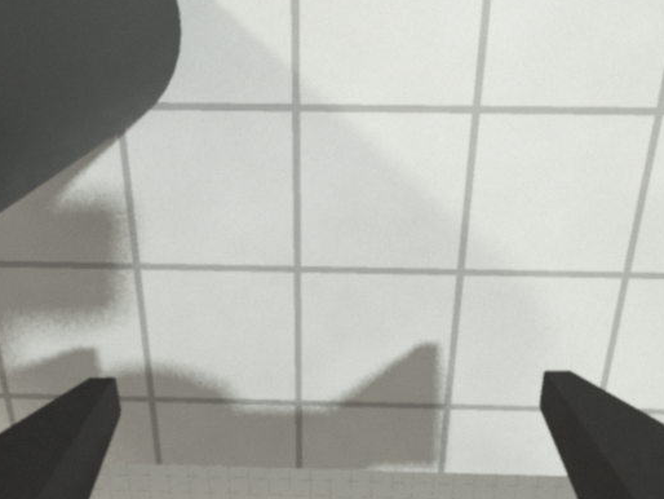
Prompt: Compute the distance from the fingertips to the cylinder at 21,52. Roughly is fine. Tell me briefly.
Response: 86 mm away.

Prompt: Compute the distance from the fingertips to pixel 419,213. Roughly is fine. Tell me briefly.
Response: 51 mm away.

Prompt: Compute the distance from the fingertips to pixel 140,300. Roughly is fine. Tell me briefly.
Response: 65 mm away.

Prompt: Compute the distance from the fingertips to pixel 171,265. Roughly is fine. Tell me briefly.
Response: 59 mm away.

